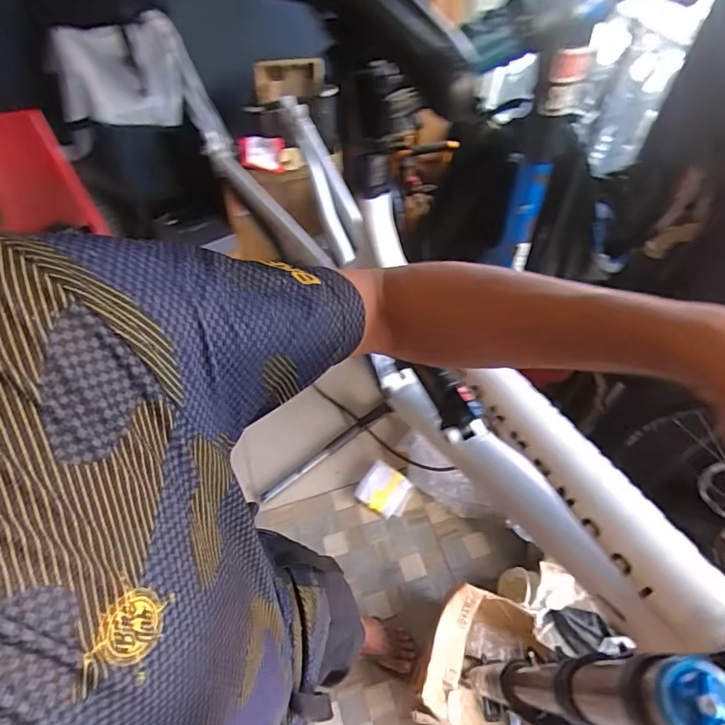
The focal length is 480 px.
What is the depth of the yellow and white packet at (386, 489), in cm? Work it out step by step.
Edge pixels: (360, 481), (403, 511)
Actual span ≈ 16.6 cm
Span in pixels = √((403 − 360)² + (511 − 481)²) = 52 px
Distance = focal length × actual span / span in pixels = 480 × 16.6 / 52 = 153.2 cm
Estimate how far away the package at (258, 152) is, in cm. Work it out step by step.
Edge pixels: (238, 148), (284, 148)
Actual span ≈ 16.0 cm
Span in pixels = 284 − 238 = 46 px
Distance = focal length × actual span / span in pixels = 480 × 16.0 / 46 = 167.0 cm
